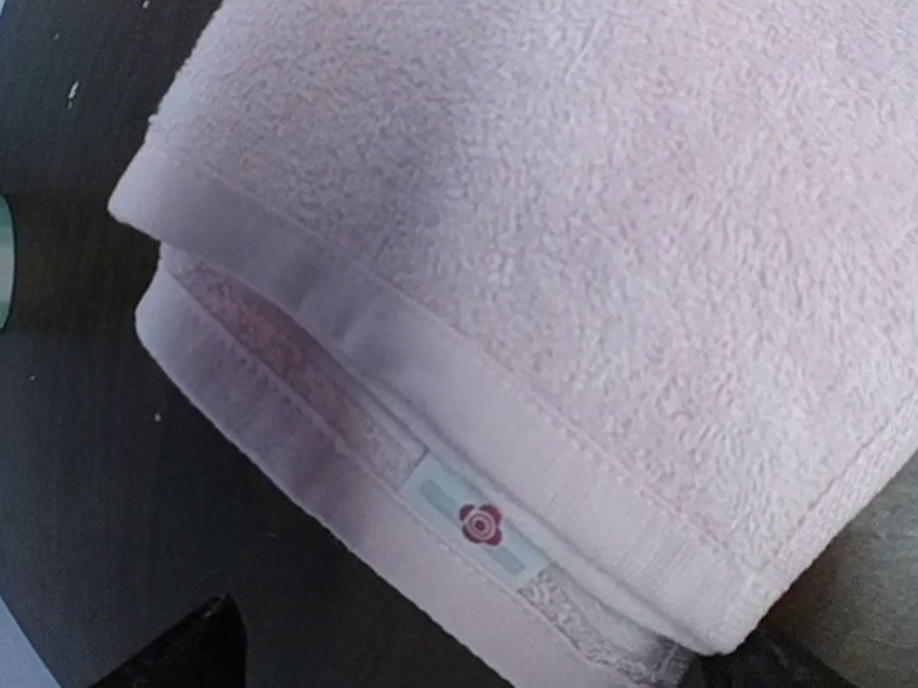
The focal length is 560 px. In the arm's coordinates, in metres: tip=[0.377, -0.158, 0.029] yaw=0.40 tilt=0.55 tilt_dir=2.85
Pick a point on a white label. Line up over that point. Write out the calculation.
White label: at (456, 509)
Going straight down, the gripper lands at: (488, 625)
Gap right in the image ≈ -0.006 m
Gap up in the image ≈ 0.024 m
Image right, in the arm's axes = (cos(yaw), sin(yaw)) = (cos(0.40), sin(0.40)) = (0.921, 0.389)
Image up, in the arm's axes = (-sin(yaw), cos(yaw)) = (-0.389, 0.921)
Move = gap right * image right + gap up * image up = -0.006 * (0.921, 0.389) + 0.024 * (-0.389, 0.921) = (-0.015, 0.020) m
New position = tip + move = (0.377, -0.158) + (-0.015, 0.020) = (0.362, -0.138) m
Length of the move = sqrt((-0.015)^2 + 0.020^2) = 0.025 m
Lined up before the move (within 0.02 m)? 0.025 >= 0.02, so no
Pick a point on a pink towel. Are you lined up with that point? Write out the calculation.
Pink towel: at (574, 261)
Going straight down, the gripper lands at: (488, 625)
Gap right in the image ≈ 0.015 m
Gap up in the image ≈ 0.067 m
Image right, in the arm's axes = (cos(yaw), sin(yaw)) = (cos(0.40), sin(0.40)) = (0.921, 0.389)
Image up, in the arm's axes = (-sin(yaw), cos(yaw)) = (-0.389, 0.921)
Move = gap right * image right + gap up * image up = 0.015 * (0.921, 0.389) + 0.067 * (-0.389, 0.921) = (-0.012, 0.068) m
New position = tip + move = (0.377, -0.158) + (-0.012, 0.068) = (0.365, -0.090) m
Length of the move = sqrt((-0.012)^2 + 0.068^2) = 0.069 m
Lined up (within 0.02 m)? 0.069 >= 0.02, so no
